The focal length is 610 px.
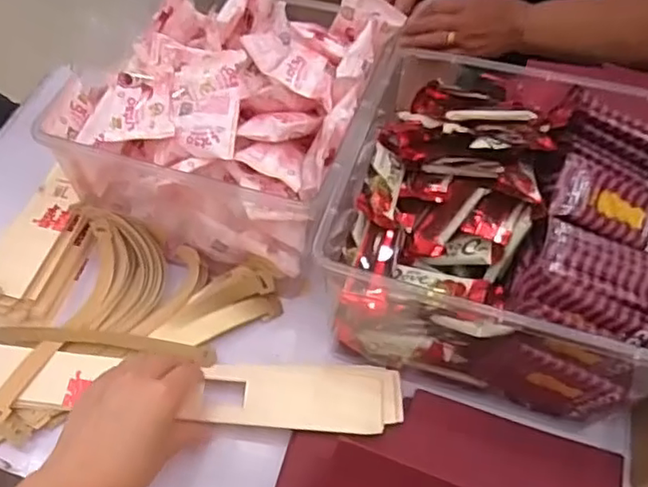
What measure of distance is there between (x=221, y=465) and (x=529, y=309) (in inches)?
9.99

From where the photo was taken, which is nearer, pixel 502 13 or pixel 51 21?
pixel 502 13

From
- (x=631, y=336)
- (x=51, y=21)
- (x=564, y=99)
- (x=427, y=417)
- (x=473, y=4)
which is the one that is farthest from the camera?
(x=51, y=21)

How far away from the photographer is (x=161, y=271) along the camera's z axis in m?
0.550

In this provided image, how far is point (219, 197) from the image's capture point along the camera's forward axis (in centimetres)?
51.0

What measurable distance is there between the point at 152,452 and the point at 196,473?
0.094 m

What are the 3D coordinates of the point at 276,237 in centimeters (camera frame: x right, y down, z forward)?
(-4.3, -0.4, 53.3)

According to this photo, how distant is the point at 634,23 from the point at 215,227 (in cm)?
57.3

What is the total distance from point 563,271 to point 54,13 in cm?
156.4

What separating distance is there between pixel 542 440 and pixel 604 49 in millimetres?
525

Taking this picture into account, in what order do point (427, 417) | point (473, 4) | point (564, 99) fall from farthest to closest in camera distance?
point (473, 4)
point (564, 99)
point (427, 417)

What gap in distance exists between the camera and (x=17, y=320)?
0.514m

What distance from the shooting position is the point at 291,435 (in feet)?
1.560

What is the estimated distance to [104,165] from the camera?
51.4 cm

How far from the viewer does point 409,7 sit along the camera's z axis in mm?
884

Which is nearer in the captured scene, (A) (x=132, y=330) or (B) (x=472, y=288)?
(B) (x=472, y=288)

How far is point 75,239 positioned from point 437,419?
364 mm

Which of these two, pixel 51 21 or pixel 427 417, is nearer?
pixel 427 417

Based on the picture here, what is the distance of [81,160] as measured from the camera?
0.505 meters

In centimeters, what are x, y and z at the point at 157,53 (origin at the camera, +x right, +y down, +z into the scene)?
(-15.4, -17.2, 55.9)

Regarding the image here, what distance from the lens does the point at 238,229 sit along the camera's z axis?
52.3 centimetres

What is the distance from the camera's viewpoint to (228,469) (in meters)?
0.464

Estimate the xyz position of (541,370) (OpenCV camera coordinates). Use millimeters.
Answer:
(145, 88, 439)
